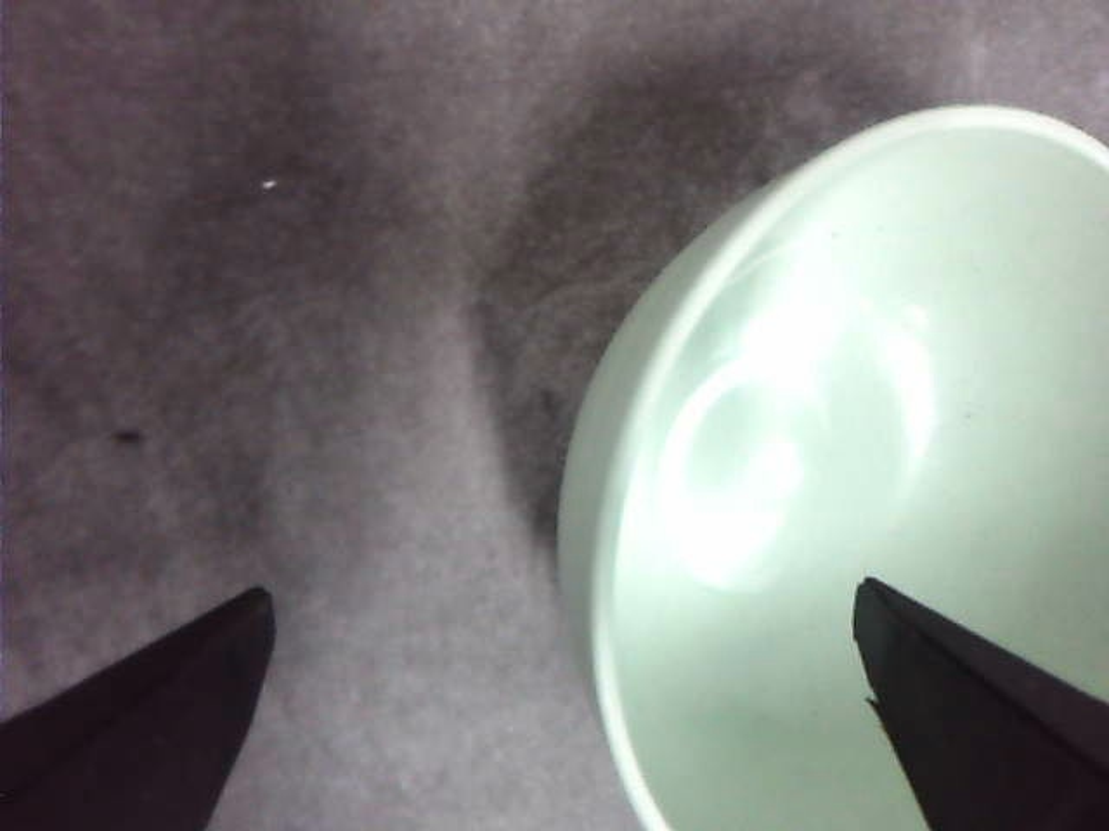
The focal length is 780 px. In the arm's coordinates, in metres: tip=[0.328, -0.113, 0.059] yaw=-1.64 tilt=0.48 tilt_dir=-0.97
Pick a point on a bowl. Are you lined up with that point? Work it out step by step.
Bowl: pixel (832, 485)
Going straight down, the gripper lands at: (574, 605)
Error right in the picture ≈ 0.073 m
Error up in the picture ≈ 0.010 m
Picture right, in the arm's axes = (cos(yaw), sin(yaw)) = (cos(-1.64), sin(-1.64)) = (-0.069, -0.998)
Picture up, in the arm's axes = (-sin(yaw), cos(yaw)) = (0.998, -0.069)
Move = error right × picture right + error up × picture up = 0.073 × (-0.069, -0.998) + 0.010 × (0.998, -0.069) = (0.005, -0.074) m
Target = tip + move = (0.328, -0.113) + (0.005, -0.074) = (0.333, -0.187) m
Distance to move = √(0.005² + (-0.074)²) = 0.074 m
Lined up (within 0.02 m)? 0.074 ≥ 0.02, so no
